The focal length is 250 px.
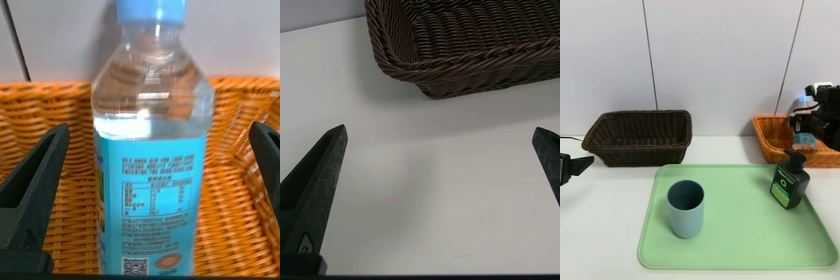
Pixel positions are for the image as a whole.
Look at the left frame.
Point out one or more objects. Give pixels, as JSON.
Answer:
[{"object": "water bottle", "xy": [153, 162]}]

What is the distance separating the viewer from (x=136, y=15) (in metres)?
0.117

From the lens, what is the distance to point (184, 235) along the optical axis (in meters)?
0.135

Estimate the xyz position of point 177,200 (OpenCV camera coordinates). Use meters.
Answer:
(0.019, 0.030, 0.127)

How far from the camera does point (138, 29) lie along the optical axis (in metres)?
0.120

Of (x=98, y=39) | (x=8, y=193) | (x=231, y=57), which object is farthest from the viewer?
(x=231, y=57)

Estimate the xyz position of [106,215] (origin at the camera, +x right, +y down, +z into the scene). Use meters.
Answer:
(-0.017, 0.039, 0.130)

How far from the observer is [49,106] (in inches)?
6.84

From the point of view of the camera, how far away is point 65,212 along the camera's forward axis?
0.204 metres

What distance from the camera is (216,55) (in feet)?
0.606

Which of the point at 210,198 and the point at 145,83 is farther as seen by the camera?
the point at 210,198

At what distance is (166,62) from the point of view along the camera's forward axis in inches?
4.80

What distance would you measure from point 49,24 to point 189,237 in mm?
141

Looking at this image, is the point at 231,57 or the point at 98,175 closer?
the point at 98,175

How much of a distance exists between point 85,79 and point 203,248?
159mm

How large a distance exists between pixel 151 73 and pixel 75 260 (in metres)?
0.148

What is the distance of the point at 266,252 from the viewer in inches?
7.95

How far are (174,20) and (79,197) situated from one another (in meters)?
0.155
